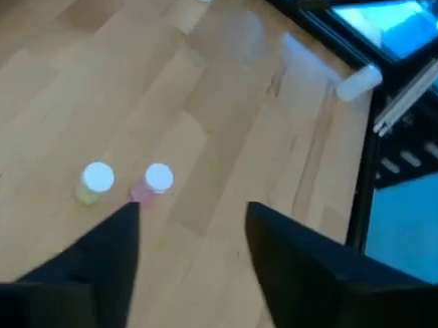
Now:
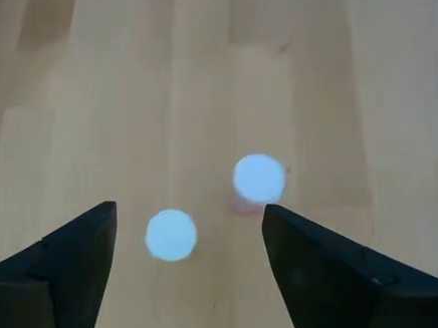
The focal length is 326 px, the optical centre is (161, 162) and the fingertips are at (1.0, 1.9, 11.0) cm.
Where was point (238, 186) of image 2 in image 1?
[148, 173]
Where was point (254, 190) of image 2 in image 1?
[154, 180]
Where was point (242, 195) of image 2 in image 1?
[147, 179]
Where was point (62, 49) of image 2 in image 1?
[84, 41]
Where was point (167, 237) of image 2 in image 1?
[95, 175]
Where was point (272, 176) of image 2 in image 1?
[167, 178]
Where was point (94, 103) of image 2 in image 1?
[84, 85]
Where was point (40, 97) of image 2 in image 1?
[50, 58]
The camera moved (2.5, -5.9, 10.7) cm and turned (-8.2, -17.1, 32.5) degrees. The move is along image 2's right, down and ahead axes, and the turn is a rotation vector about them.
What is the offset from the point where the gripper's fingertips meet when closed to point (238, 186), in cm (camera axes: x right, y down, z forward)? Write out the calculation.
Match in image 1: (148, 173)
Lens distortion: small
With the camera's turn undone = (148, 173) rotated by (8.2, 17.1, -32.5) degrees = (237, 106)
Disparity in y = 106 - 186 = -80 px
Pixels from centre = 106 - 162 = -56 px
Depth = (focal length * move down - pixels from centre * move ahead) / disparity = (326 * (-5.9) - (-56) * 10.7) / (-80) = (-1923.4 - (-599.2)) / (-80) = -1324.2 / (-80) = 16.6 cm
Right of the camera = (x - centre x) * depth / focal length = (238 - 161) * 16.6 / 326 = 3.9 cm
Down from the camera = (y - centre y) * depth / focal length = (186 - 162) * 16.6 / 326 = 1.2 cm
From the fingertips = (right, down, depth) - fingertips = (3.9, 1.2, 16.6) - (1.0, 1.9, 11.0) = (2.9, -0.7, 5.6) cm
Between the fingers? no
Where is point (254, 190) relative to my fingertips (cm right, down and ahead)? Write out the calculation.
Match in image 1: (154, 180)
Lens distortion: small
With the camera's turn undone = (154, 180) rotated by (8.2, 17.1, -32.5) degrees = (247, 108)
Disparity in y = 108 - 190 = -82 px
Pixels from centre = 108 - 162 = -54 px
Depth = (focal length * move down - pixels from centre * move ahead) / disparity = (326 * (-5.9) - (-54) * 10.7) / (-82) = (-1923.4 - (-577.8)) / (-82) = -1345.6 / (-82) = 16.4 cm
Right of the camera = (x - centre x) * depth / focal length = (254 - 161) * 16.4 / 326 = 4.7 cm
Down from the camera = (y - centre y) * depth / focal length = (190 - 162) * 16.4 / 326 = 1.4 cm
From the fingertips = (right, down, depth) - fingertips = (4.7, 1.4, 16.4) - (1.0, 1.9, 11.0) = (3.7, -0.5, 5.4) cm
Between the fingers? no
